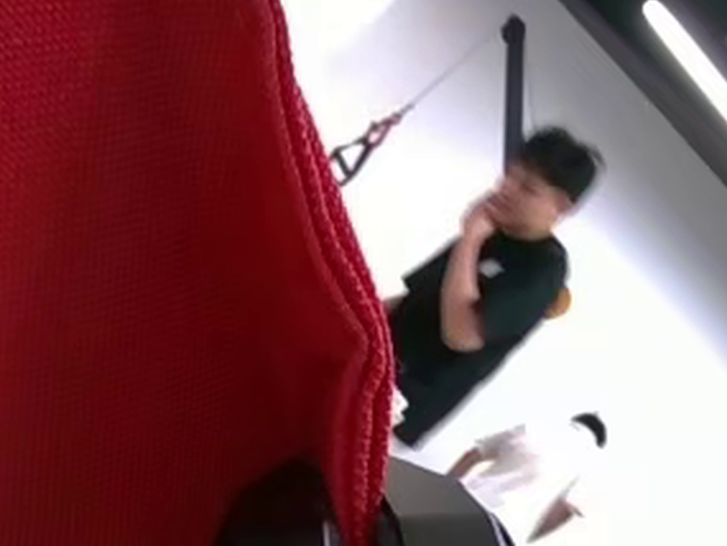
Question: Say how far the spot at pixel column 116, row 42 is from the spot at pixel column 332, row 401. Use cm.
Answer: 3.9cm

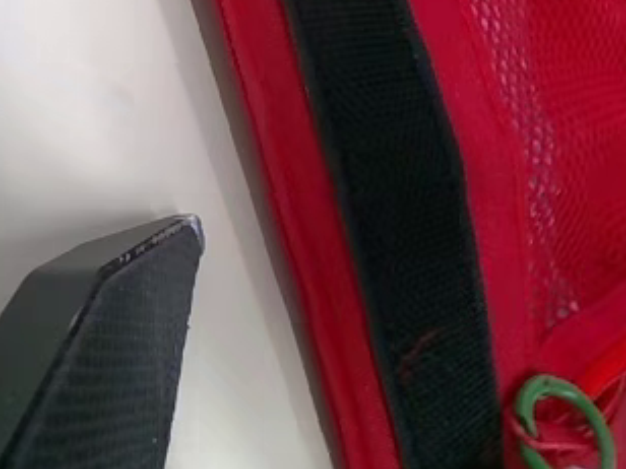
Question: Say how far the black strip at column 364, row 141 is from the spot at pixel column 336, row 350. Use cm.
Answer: 3.0cm

